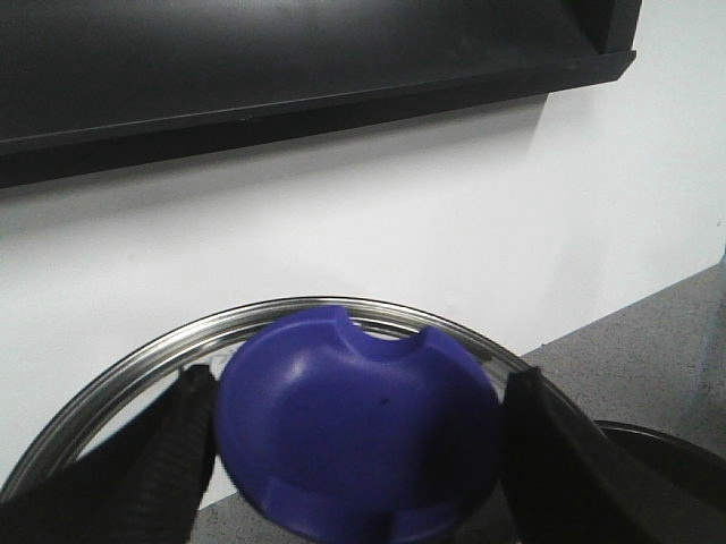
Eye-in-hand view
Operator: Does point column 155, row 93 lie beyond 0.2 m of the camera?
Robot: yep
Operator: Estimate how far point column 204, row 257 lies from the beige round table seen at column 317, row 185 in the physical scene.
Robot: beige round table not found
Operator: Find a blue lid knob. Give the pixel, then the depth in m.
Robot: column 357, row 426, 0.124 m
